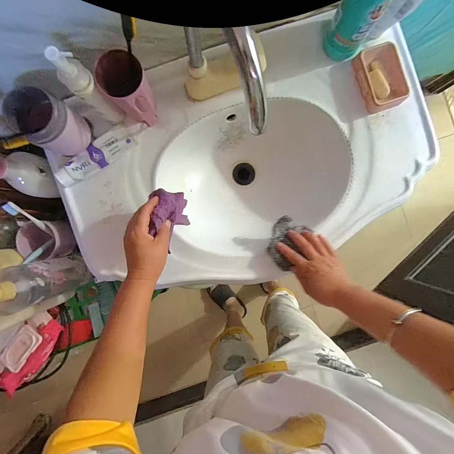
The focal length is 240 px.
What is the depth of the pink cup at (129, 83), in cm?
42.9
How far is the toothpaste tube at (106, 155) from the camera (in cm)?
47.5
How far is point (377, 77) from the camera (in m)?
0.460
